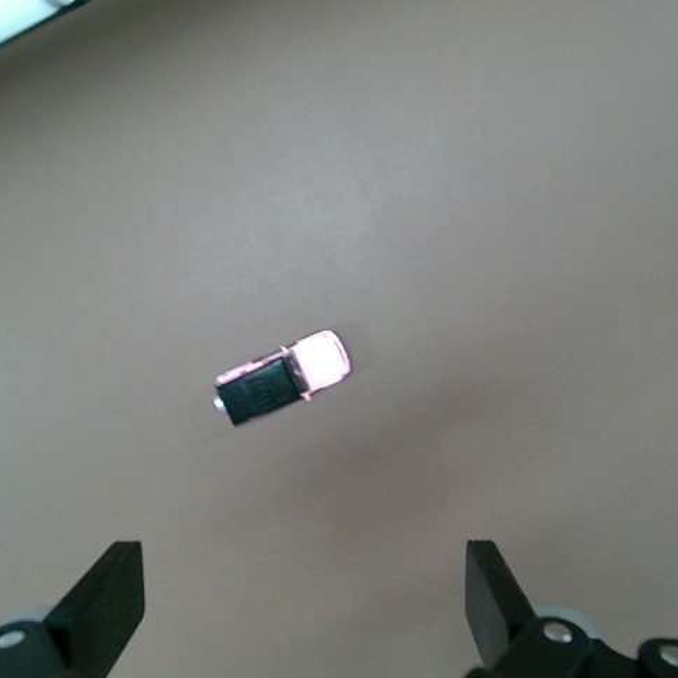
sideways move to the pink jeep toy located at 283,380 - left by 43 mm
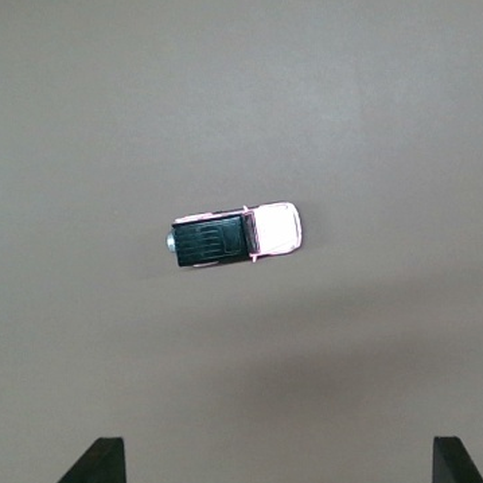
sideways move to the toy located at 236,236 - left by 65 mm
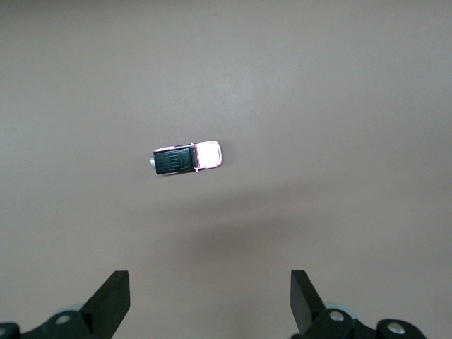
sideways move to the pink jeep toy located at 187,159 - left by 65 mm
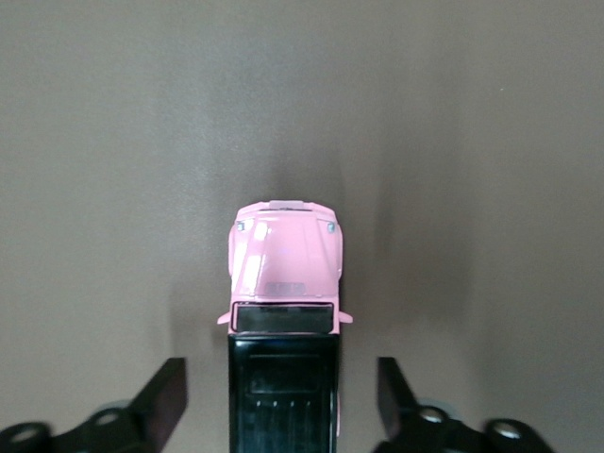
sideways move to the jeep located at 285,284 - right by 2 mm
